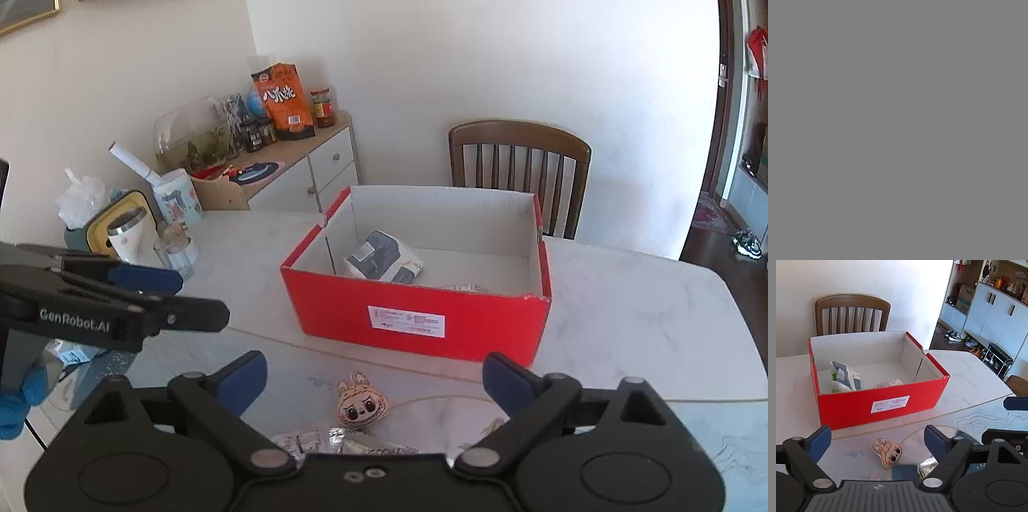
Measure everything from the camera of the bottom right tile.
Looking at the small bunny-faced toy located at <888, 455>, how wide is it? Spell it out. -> Five centimetres
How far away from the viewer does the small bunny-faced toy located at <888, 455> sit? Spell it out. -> Thirty-two centimetres
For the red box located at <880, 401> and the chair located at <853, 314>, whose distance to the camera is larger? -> The chair
